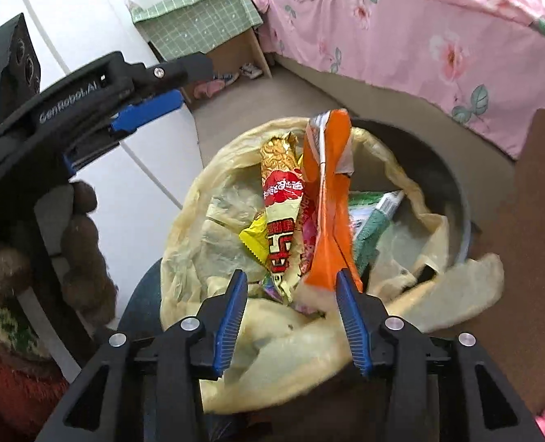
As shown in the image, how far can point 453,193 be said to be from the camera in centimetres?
15.8

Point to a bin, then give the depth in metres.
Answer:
(446,168), 0.162 metres

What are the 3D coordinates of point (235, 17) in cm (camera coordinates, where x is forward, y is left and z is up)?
(104.2, 23.2, 111.4)

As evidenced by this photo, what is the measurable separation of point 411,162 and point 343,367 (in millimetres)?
187

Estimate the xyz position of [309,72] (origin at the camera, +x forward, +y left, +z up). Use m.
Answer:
(1.066, -0.170, 0.724)

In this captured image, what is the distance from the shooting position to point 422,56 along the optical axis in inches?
15.43

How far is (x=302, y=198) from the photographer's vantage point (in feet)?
0.606

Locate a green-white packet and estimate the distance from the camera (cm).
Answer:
[373, 217], 23.5 cm

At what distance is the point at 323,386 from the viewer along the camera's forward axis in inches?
4.46

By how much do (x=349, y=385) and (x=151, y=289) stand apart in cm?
21.2

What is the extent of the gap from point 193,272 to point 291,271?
100 mm

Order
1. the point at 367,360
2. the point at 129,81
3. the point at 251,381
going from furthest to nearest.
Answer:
1. the point at 251,381
2. the point at 129,81
3. the point at 367,360

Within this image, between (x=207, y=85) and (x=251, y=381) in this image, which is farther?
(x=207, y=85)

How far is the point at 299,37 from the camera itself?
90.7cm

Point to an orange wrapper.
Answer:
[328, 201]

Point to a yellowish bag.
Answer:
[192,233]

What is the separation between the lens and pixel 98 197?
343 mm

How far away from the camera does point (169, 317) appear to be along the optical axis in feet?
0.649

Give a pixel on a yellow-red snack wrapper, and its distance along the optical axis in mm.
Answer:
(280, 209), 184 mm

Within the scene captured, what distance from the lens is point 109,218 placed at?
1.161ft

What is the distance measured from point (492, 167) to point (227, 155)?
0.513m

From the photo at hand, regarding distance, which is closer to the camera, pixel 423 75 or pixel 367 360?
pixel 367 360
